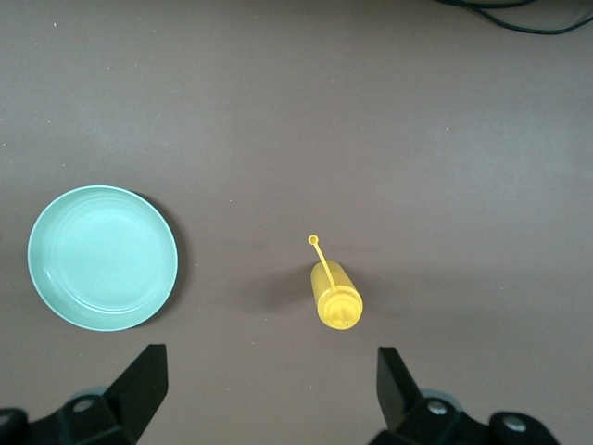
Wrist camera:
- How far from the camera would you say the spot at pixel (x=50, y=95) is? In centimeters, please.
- About 47.8 cm.
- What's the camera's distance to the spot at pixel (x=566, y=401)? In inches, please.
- 21.2 in from the camera.
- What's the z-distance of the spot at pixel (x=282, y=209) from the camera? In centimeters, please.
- Close to 50.0 cm.
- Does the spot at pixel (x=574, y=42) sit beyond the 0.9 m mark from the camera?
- nope
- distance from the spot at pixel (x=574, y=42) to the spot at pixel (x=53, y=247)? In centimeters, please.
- I'd say 77.0 cm.
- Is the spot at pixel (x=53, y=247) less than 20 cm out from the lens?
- nope
